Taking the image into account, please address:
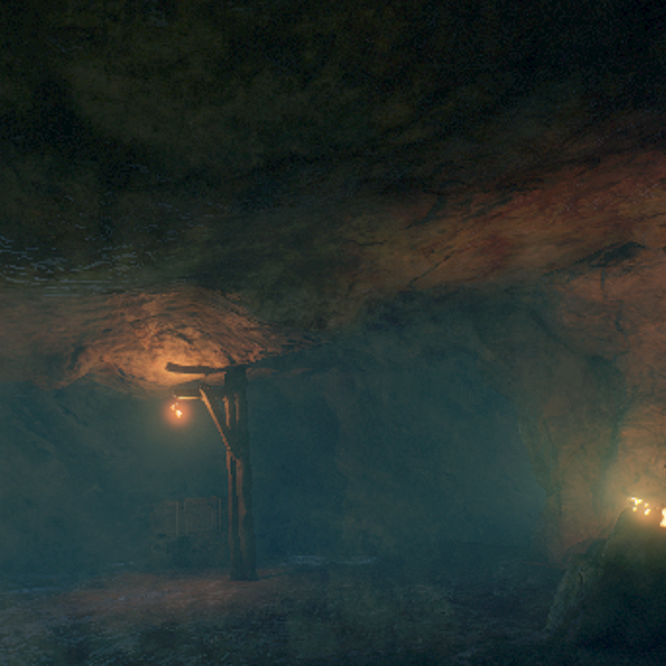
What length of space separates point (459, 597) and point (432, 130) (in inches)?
304

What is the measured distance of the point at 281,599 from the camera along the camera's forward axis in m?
11.6

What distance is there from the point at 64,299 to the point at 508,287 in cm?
834

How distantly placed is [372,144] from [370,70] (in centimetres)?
104

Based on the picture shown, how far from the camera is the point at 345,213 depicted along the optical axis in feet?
24.7

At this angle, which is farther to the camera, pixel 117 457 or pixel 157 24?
pixel 117 457

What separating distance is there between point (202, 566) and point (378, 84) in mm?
15061

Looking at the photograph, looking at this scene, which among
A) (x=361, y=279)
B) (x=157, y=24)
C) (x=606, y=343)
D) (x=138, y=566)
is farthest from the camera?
(x=138, y=566)

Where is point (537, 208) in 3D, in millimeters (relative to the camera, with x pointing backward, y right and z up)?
(-7737, 2525, 1590)

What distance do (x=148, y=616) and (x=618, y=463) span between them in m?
8.60

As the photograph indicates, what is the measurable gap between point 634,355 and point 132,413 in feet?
50.2

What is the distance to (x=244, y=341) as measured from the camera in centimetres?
1316

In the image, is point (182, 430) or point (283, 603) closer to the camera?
point (283, 603)

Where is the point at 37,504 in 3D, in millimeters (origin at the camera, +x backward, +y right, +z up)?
(-19521, -9276, -5266)

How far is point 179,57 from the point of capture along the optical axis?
4.31 meters

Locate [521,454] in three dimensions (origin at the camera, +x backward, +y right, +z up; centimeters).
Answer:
(-2120, 613, -383)

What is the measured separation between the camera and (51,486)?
64.7ft

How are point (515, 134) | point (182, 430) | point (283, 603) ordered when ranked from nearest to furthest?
point (515, 134)
point (283, 603)
point (182, 430)

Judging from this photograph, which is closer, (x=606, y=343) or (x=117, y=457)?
(x=606, y=343)

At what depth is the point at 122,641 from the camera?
8953mm

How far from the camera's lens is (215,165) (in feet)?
18.6

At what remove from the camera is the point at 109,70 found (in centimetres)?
438

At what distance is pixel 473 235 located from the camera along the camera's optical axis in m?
8.41
